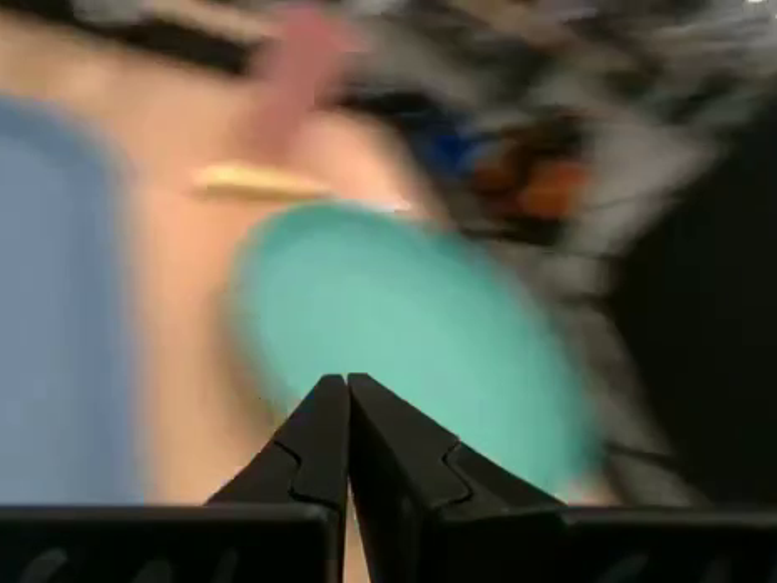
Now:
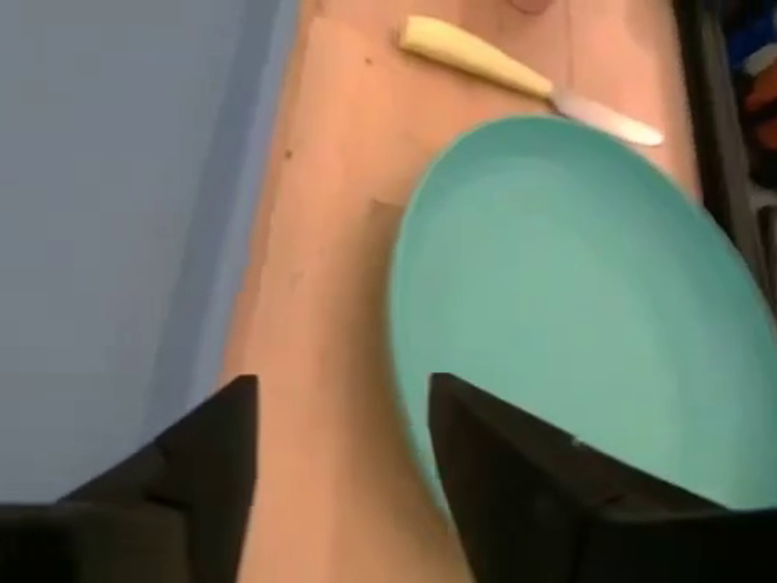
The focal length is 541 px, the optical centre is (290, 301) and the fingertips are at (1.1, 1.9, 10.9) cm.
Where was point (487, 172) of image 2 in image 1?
[293, 250]
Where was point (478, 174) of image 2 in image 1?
[287, 252]
